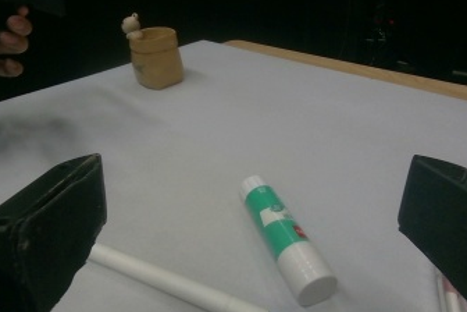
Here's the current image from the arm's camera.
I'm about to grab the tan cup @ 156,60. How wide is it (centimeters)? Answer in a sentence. The tan cup @ 156,60 has a width of 7.0 cm.
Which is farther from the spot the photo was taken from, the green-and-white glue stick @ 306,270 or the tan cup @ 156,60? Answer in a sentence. For the green-and-white glue stick @ 306,270 versus the tan cup @ 156,60, the deeper object is the tan cup.
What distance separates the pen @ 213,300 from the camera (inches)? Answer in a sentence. From the viewpoint of this photo, the pen @ 213,300 is 6.7 in away.
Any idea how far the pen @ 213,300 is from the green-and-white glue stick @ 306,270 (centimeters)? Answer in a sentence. The pen @ 213,300 and the green-and-white glue stick @ 306,270 sit about 5.5 cm from each other.
